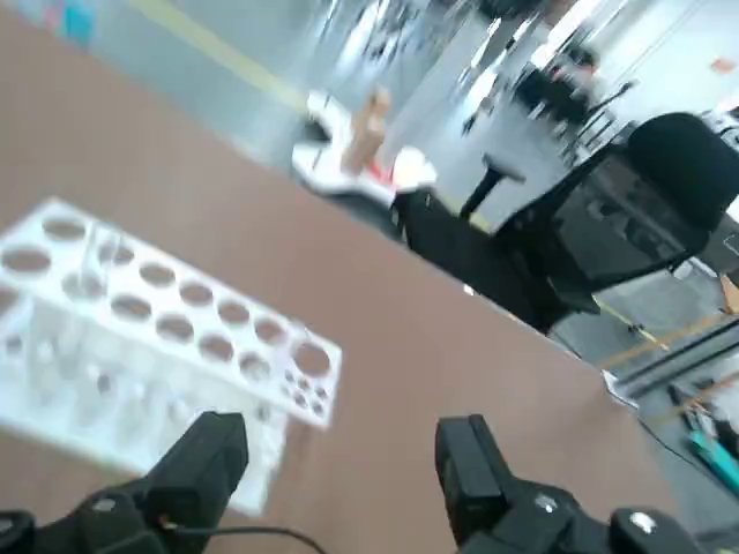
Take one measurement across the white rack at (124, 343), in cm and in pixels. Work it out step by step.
True size ≈ 14.3 cm
Edge pixels: (100, 462), (194, 269)
Size in pixels = sqrt((194 - 100)^2 + (462 - 269)^2) = 215 px
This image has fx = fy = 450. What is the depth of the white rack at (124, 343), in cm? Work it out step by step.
Depth = focal length * true size / size in pixels = 450 * 14.3 / 215 = 29.9 cm
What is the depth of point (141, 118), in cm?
52.7
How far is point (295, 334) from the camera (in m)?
0.328
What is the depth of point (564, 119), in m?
6.033
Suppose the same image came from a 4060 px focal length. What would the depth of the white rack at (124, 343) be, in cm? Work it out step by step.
Depth = focal length * true size / size in pixels = 4060 * 14.3 / 215 = 270.0 cm
